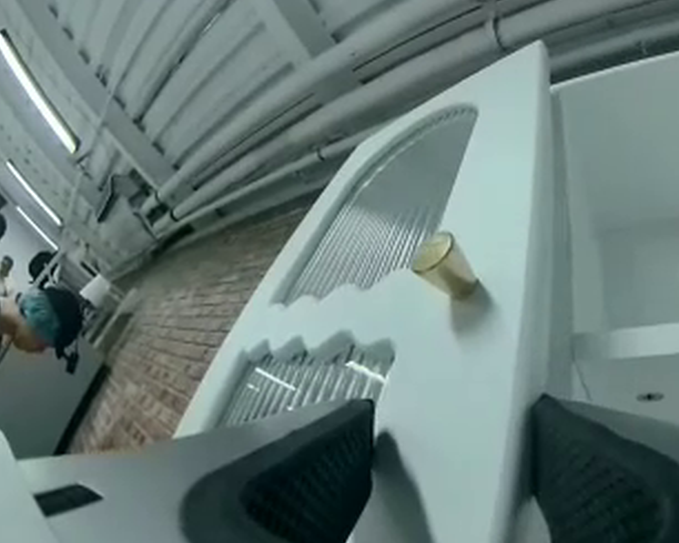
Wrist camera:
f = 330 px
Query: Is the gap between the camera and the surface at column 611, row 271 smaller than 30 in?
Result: yes
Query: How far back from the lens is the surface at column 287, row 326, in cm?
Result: Depth: 20.4 cm.
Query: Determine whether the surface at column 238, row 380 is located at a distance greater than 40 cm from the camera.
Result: no
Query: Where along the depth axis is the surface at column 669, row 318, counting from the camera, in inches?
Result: I'd say 10.3 in.
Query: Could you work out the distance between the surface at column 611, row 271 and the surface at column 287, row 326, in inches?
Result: I get 16.2 in.
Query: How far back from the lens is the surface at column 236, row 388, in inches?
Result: About 8.7 in.
